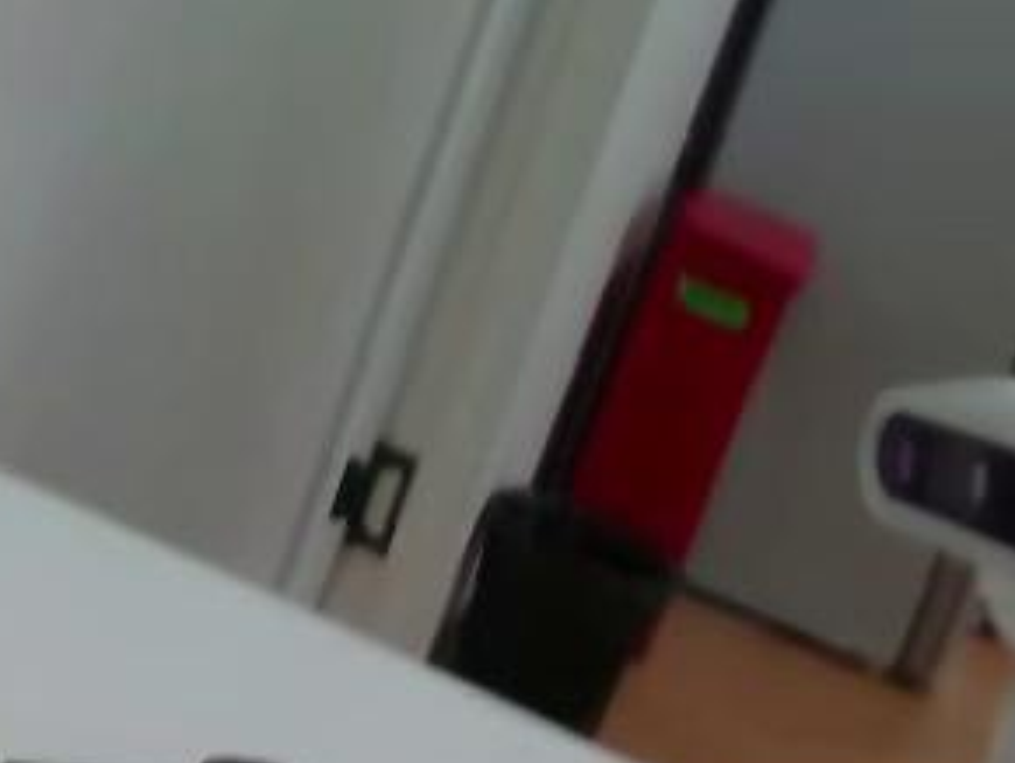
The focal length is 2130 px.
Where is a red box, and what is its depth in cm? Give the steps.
Position in the image: (733, 267)
Opposite edges: (623, 343), (748, 398)
Size in the image = √((748 − 623)² + (398 − 343)²) = 137 px
Real size ≈ 16.6 cm
Depth = focal length × real size ÷ size in the image = 2130 × 16.6 ÷ 137 = 258.1 cm
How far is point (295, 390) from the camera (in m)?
1.22
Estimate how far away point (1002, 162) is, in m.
2.76
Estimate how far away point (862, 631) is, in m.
2.84
